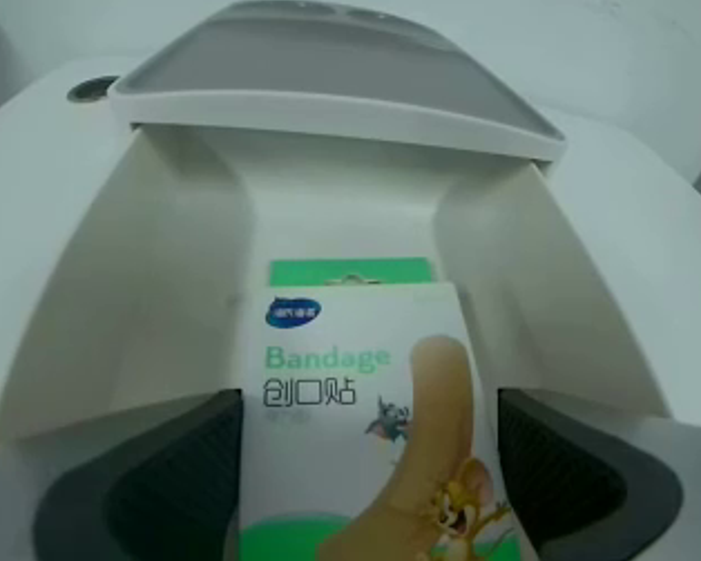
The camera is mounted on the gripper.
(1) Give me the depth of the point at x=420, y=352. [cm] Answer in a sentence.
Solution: In this image, the depth of the point at x=420, y=352 is roughly 9.8 cm.
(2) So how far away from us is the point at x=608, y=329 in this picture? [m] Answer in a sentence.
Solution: The camera is separated from the point at x=608, y=329 by 0.096 m.
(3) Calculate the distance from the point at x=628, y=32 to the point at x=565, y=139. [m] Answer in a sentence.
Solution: The vector from the point at x=628, y=32 to the point at x=565, y=139 has a length of 0.507 m.
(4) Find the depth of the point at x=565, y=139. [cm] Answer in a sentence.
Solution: The point at x=565, y=139 appears at a camera distance of 12.5 cm.
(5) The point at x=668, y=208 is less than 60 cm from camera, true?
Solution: Yes
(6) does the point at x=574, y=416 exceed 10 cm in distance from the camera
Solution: No
